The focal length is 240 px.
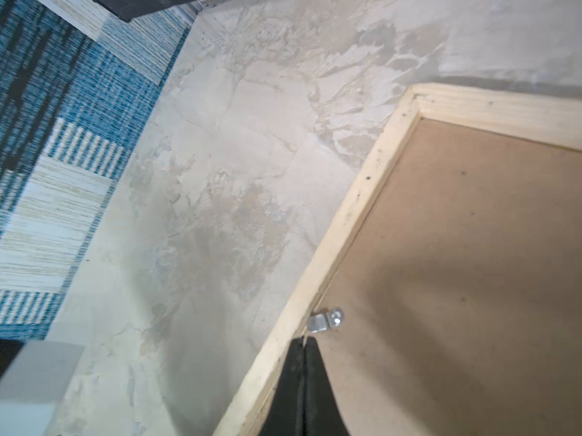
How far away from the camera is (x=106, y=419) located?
0.27 meters

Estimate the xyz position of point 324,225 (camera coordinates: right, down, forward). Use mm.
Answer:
(23, 5, 168)

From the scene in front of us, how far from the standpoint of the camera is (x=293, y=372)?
76 millimetres

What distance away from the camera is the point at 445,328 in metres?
0.11

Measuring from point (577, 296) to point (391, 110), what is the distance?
12.4cm

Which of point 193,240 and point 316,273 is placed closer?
point 316,273

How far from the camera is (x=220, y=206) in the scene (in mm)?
249

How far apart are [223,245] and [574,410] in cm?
22.1

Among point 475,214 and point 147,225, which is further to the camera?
point 147,225

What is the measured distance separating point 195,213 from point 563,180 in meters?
0.28

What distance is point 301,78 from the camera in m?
0.23

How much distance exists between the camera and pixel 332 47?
0.689ft

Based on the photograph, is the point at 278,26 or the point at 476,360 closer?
the point at 476,360

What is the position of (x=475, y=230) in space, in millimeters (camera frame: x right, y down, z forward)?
(86, 6, 111)

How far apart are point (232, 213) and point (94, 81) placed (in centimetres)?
45.4

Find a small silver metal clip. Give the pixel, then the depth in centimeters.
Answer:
(325, 321), 14.2 centimeters

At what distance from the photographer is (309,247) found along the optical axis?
17.0cm

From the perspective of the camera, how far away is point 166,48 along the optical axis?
52.4 centimetres
